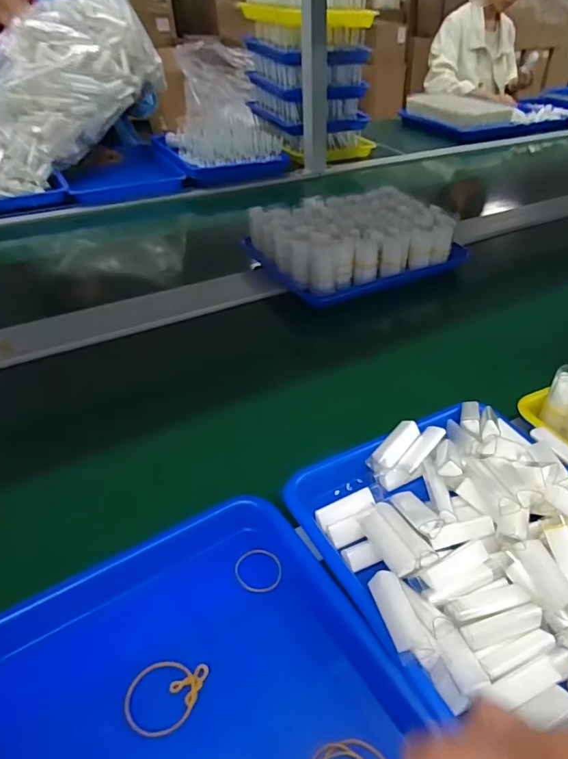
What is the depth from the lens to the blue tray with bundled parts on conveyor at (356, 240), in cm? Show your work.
Edges: (252, 260), (456, 221)
True span parallel to the image plane ≈ 34.4 cm
Span in the image = sqrt((456 - 252)^2 + (260 - 221)^2) = 208 px
Focal length ≈ 480 px
Depth = focal length * true span / span in the image = 480 * 34.4 / 208 = 79.4 cm
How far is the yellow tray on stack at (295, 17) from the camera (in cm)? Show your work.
Edges: (242, 13), (374, 21)
True span parallel to the image plane ≈ 31.7 cm
Span in the image = sqrt((374 - 242)^2 + (21 - 13)^2) = 132 px
Depth = focal length * true span / span in the image = 480 * 31.7 / 132 = 115.3 cm
